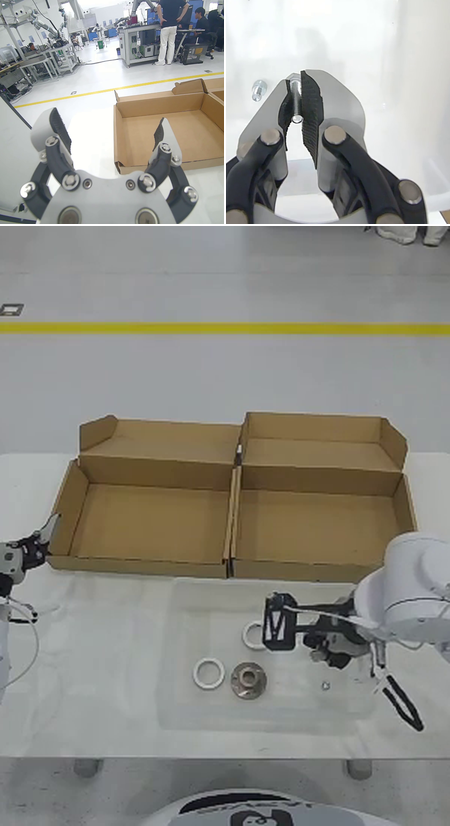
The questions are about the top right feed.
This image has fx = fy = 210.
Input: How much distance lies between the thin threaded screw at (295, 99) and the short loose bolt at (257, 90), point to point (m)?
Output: 0.065
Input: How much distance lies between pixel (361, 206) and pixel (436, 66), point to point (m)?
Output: 0.168
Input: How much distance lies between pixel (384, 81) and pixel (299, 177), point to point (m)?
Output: 0.114
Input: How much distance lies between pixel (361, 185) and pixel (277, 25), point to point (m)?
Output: 0.135
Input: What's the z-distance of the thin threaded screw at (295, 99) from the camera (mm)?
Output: 124
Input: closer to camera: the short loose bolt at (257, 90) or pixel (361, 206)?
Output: pixel (361, 206)
